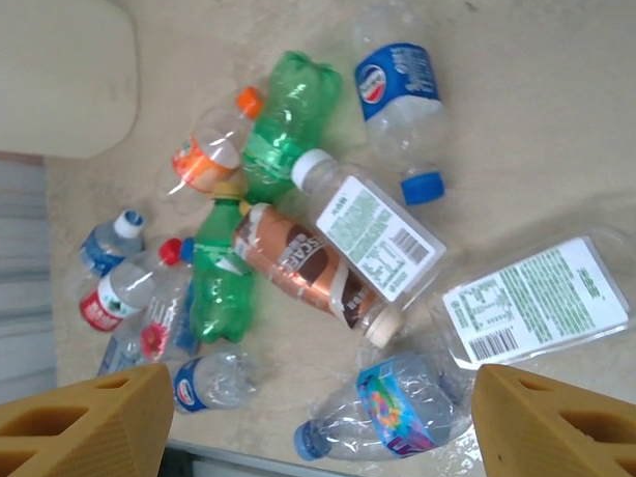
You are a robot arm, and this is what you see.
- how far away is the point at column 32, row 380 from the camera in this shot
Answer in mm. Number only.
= 729
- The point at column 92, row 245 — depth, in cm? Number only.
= 50.9
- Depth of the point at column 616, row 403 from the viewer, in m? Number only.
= 0.071
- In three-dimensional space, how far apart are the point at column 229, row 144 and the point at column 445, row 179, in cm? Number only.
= 22.0
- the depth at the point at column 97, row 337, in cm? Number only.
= 62.2
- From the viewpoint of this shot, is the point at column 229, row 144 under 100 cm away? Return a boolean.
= True
